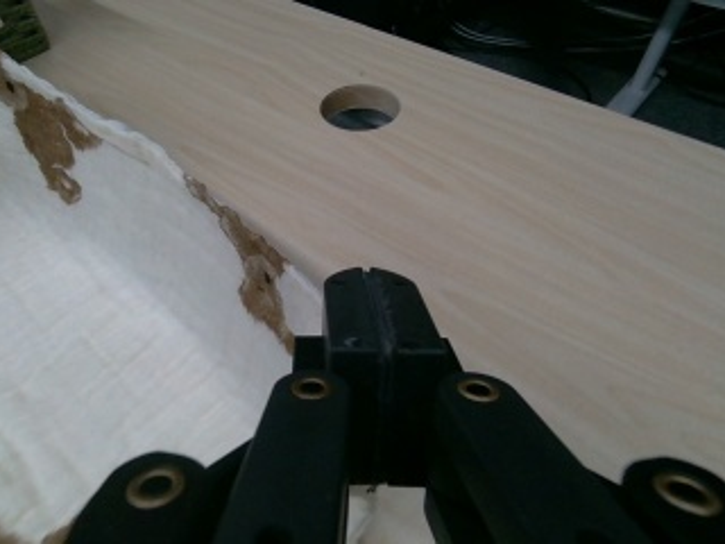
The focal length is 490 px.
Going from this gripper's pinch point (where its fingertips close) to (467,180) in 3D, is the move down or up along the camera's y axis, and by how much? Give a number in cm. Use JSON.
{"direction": "up", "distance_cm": 5.5}

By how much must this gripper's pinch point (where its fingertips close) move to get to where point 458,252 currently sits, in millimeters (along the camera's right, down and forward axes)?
(47, -16, 125)

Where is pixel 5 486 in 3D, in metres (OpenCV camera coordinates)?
(-0.133, 0.080, 0.171)

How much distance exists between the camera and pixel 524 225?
0.247 m

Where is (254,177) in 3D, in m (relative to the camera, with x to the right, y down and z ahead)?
(-0.060, -0.052, 0.270)

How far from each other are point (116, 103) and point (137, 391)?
0.214m

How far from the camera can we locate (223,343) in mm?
201

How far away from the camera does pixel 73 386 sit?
0.640 ft

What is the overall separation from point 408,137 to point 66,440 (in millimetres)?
229

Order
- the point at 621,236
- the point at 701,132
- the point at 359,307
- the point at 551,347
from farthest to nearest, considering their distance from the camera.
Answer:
the point at 701,132, the point at 621,236, the point at 551,347, the point at 359,307

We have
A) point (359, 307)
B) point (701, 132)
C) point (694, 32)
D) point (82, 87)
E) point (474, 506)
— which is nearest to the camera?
point (474, 506)

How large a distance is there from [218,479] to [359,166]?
0.231 m

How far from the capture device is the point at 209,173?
27.2 centimetres

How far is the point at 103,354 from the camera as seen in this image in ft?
0.668

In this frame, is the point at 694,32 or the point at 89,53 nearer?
the point at 89,53

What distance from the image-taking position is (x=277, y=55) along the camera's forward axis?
1.133ft

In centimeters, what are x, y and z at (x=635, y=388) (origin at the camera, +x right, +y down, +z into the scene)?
(10.3, 4.4, 19.7)

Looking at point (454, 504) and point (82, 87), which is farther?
point (82, 87)

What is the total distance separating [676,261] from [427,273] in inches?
4.36

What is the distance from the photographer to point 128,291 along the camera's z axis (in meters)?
0.223

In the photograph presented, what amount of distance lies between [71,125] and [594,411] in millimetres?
246

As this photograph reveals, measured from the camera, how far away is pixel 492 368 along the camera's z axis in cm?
20.2

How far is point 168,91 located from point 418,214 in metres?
0.195

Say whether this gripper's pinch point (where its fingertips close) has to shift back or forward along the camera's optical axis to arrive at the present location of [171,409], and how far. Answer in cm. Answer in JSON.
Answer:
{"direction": "forward", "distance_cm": 7.7}

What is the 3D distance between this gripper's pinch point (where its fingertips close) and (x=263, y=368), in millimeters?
88

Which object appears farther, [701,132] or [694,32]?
[694,32]

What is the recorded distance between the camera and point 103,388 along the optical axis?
0.638 feet
